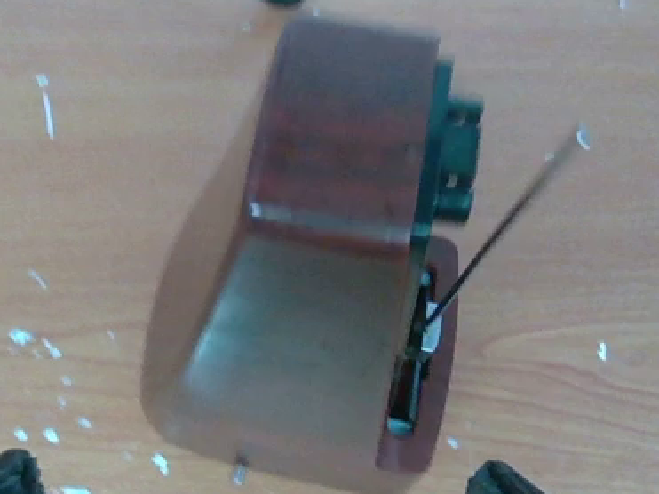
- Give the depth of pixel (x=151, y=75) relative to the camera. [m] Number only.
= 0.326
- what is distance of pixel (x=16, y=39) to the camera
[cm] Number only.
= 32.6
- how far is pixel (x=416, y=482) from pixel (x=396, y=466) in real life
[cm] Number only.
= 7.7
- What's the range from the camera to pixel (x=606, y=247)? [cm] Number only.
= 31.9
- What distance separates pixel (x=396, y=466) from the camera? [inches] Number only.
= 8.1
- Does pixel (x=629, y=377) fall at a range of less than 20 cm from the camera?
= nope
